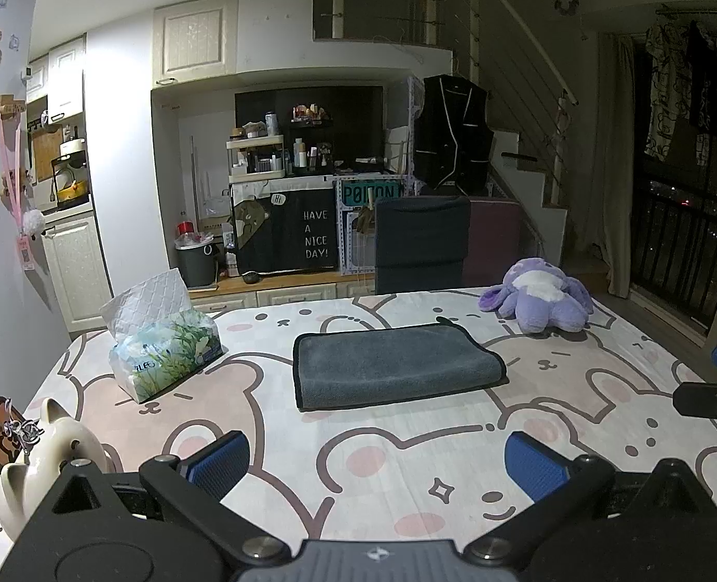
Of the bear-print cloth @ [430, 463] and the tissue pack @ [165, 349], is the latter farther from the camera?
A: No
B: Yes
B: Yes
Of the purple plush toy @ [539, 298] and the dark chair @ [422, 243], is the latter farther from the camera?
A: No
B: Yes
B: Yes
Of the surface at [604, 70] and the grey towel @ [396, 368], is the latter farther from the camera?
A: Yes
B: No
B: No
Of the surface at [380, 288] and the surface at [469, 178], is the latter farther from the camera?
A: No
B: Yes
B: Yes
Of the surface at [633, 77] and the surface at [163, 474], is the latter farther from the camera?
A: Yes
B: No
B: No
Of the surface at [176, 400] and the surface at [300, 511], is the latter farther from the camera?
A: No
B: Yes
A: No
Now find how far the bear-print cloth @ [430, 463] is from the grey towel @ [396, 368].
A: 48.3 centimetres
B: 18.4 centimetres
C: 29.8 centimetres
B: 18.4 centimetres
